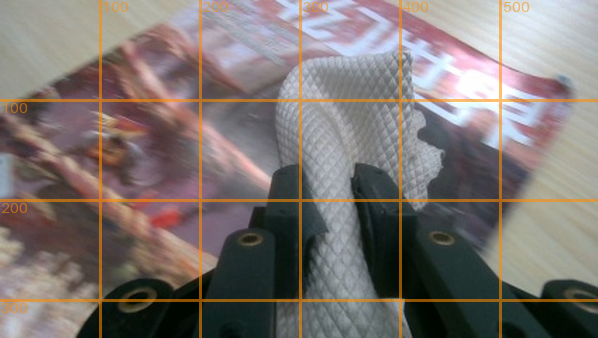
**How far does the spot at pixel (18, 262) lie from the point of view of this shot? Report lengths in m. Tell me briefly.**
Close to 0.102 metres.

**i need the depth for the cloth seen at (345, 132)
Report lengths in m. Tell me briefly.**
Maybe 0.101 metres.

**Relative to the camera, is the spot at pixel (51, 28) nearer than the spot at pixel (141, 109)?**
no

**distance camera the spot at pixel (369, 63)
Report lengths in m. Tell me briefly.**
0.095 metres, roughly.

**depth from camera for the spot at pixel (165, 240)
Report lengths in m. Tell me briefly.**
Approximately 0.108 metres.

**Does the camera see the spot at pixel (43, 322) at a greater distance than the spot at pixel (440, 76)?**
no

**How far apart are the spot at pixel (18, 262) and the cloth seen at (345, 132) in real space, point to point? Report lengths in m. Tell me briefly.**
Looks like 0.118 metres.

